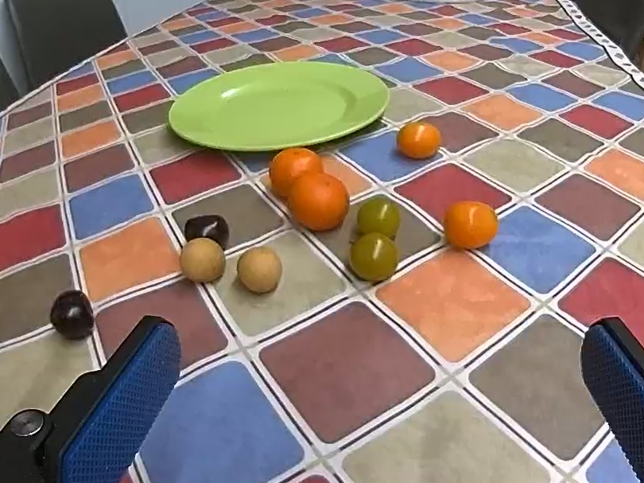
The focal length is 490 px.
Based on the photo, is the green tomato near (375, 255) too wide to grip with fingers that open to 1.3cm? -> Yes
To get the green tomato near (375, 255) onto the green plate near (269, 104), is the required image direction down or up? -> up
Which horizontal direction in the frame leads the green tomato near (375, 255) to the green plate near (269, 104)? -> left
